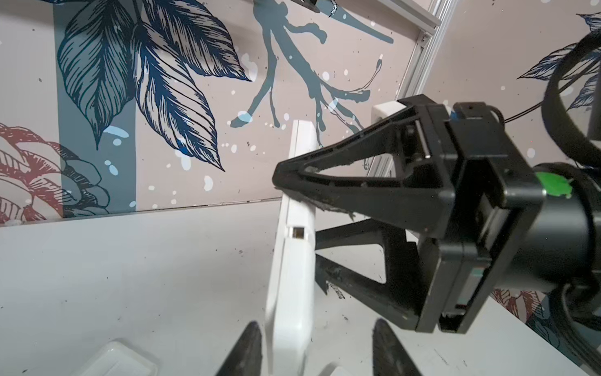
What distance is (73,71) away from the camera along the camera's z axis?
0.355m

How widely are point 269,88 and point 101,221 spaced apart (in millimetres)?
323

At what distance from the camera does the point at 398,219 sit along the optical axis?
107mm

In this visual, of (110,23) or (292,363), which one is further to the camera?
(110,23)

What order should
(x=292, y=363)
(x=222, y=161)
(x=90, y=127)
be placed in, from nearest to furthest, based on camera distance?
1. (x=292, y=363)
2. (x=90, y=127)
3. (x=222, y=161)

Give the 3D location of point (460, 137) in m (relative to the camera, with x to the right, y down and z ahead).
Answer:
(0.067, -0.020, 0.110)

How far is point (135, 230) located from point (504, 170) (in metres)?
0.437

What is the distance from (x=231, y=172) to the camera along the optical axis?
0.542 meters

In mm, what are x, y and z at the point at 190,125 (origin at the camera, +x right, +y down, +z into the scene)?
(-180, -98, 462)

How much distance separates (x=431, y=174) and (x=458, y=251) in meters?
0.032

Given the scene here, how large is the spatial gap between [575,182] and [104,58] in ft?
1.564

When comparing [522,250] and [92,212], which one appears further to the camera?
[92,212]

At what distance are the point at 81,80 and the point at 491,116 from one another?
1.483ft

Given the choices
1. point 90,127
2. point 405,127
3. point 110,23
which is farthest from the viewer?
point 90,127

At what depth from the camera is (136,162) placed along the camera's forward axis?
0.441 metres

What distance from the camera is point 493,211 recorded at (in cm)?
9.8

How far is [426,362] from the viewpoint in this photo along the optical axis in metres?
0.346

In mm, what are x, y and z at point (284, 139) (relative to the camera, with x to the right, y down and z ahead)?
(-32, -96, 574)

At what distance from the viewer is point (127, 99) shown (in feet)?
1.309

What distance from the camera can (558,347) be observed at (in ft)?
1.578

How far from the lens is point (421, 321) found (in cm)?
14.2

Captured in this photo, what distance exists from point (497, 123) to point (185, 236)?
1.343ft
